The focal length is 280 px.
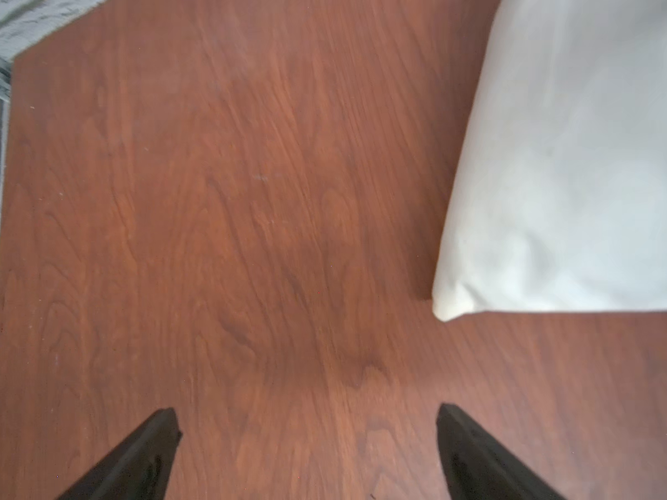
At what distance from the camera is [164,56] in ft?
0.873

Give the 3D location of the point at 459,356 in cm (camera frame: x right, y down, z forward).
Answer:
(7.0, 5.7, 16.4)

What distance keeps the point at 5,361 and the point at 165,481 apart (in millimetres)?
314

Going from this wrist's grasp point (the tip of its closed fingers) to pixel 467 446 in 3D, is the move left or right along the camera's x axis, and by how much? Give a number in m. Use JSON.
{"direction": "right", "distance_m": 0.044}

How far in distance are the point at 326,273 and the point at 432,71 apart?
0.149 m

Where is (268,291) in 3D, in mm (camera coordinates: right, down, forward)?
(-47, 28, 196)

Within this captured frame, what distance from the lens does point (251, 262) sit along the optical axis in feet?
0.666

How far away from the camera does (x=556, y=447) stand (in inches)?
5.87

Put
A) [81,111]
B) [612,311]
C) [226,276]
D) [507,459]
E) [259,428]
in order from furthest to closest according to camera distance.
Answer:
[81,111], [226,276], [259,428], [612,311], [507,459]

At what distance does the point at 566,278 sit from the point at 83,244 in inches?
14.25

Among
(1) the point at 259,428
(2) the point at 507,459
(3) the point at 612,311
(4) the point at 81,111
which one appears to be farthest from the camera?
(4) the point at 81,111

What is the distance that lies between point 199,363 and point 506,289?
20.0 cm

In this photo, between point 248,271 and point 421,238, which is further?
point 248,271

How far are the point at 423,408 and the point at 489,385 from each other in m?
0.037

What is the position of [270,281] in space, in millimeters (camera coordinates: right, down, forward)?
(-46, 21, 197)

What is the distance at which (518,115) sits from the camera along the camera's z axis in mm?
143

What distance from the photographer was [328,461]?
0.547 feet

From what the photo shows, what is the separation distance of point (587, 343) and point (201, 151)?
285mm

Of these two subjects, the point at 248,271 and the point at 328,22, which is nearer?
the point at 248,271

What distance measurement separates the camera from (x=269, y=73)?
0.764 feet

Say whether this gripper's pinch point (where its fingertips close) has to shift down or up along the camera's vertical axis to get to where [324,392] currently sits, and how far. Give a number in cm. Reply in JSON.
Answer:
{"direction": "down", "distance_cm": 3.1}

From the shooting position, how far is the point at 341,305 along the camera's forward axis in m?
0.183

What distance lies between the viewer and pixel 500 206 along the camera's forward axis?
0.147 m

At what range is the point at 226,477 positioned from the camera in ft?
0.578

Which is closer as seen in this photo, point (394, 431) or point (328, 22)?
point (394, 431)

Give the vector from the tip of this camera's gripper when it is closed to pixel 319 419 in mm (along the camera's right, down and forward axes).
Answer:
(-1, 46, 79)

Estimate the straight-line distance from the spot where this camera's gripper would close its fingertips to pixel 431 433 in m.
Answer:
0.101
